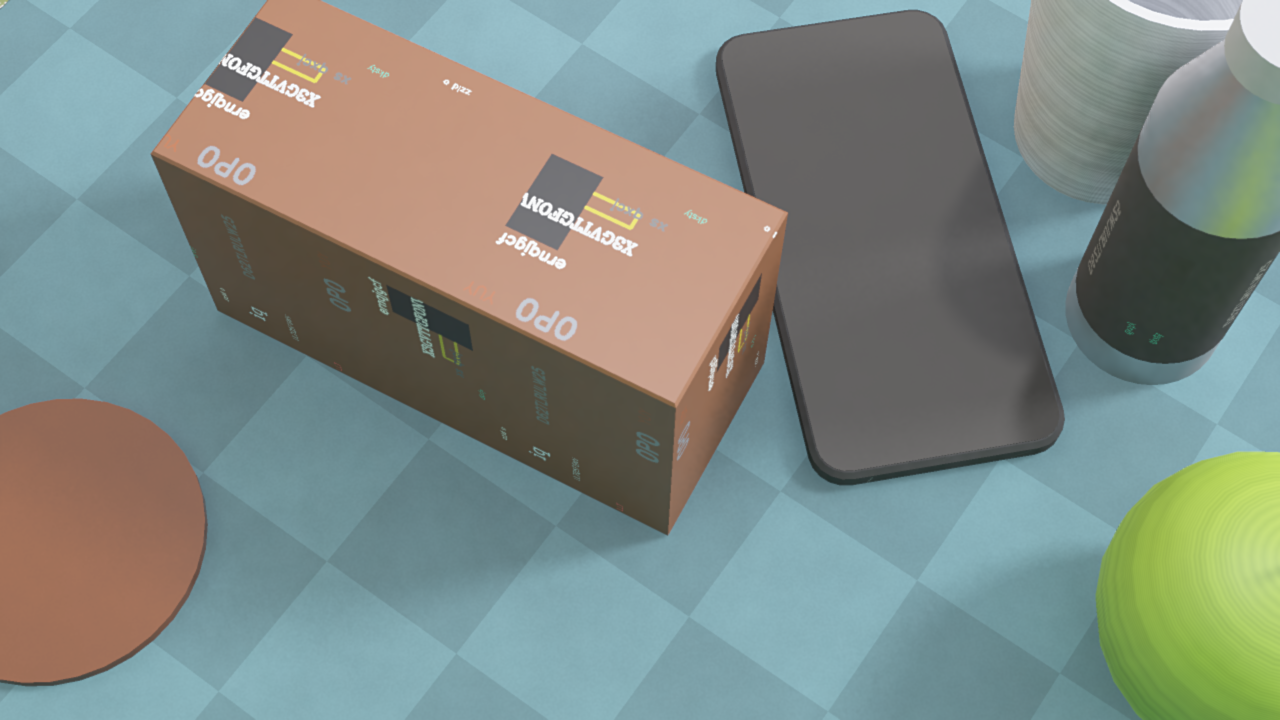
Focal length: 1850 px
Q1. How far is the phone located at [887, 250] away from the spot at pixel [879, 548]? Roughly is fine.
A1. 9 cm

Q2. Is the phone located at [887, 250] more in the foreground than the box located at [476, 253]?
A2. no

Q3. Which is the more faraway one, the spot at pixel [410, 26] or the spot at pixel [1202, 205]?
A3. the spot at pixel [410, 26]

